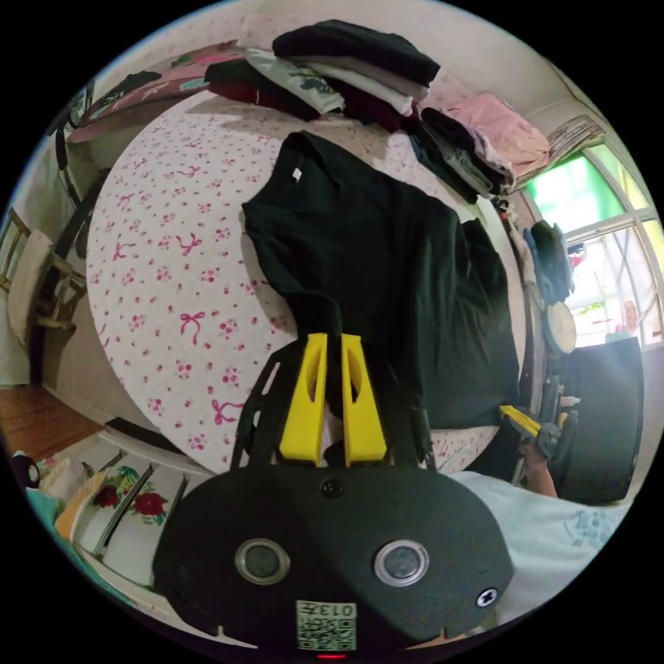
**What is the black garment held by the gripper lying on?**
A white patterned cloth surface

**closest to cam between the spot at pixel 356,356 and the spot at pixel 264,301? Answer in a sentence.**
That's the spot at pixel 356,356.

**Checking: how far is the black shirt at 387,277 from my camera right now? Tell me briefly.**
Depth: 8.9 inches.

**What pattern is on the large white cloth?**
It has pink bows and small pink flowers scattered over it.

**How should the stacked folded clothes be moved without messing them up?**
Lift from underneath, keeping the stack level

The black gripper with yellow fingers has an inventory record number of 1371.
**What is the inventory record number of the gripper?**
1371

